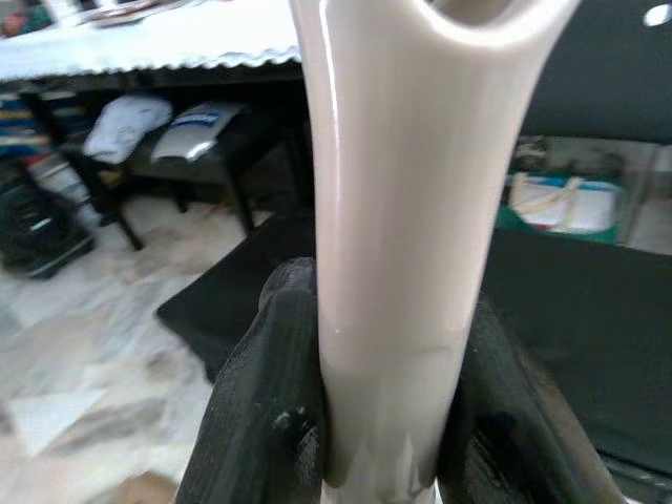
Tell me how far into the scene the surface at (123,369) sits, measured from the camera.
109.5 centimetres

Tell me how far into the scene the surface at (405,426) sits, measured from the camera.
6.1 centimetres

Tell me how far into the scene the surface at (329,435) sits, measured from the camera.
6.7 centimetres

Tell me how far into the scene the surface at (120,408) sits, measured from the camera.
100.8 centimetres

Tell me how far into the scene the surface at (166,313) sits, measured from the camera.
91.1 centimetres

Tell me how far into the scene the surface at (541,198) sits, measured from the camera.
97.6 centimetres

